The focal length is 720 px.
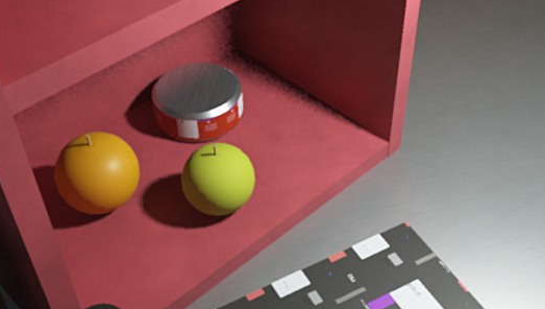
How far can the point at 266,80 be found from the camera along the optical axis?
744 mm

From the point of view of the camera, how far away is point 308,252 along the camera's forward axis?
60.5 cm

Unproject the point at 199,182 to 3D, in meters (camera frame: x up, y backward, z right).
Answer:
(-0.022, -0.578, -0.058)

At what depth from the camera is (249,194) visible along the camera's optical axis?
1.956ft

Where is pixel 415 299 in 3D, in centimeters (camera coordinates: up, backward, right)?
(-10.9, -55.0, 10.8)

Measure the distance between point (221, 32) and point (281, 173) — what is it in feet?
0.615

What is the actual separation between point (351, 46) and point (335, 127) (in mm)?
85

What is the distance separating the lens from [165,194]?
2.074ft

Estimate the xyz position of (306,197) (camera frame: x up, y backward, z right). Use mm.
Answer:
(-37, -626, 30)

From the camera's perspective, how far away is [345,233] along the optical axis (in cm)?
61.9

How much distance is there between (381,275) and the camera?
1.859ft

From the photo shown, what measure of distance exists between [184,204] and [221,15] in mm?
219

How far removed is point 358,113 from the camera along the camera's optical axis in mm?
685

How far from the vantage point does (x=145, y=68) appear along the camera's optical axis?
701 millimetres

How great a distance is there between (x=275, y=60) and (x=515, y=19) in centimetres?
30.4

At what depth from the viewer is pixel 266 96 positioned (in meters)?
0.726
